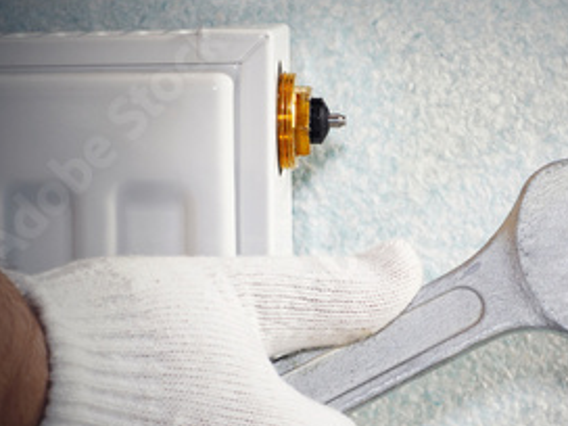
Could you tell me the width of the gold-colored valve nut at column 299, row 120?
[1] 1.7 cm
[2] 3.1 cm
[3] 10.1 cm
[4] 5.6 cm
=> [2]
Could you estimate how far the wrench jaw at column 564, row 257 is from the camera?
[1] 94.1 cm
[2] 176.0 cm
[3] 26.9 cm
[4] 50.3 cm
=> [3]
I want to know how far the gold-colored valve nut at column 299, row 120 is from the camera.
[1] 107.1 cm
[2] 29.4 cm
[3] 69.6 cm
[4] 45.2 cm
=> [2]
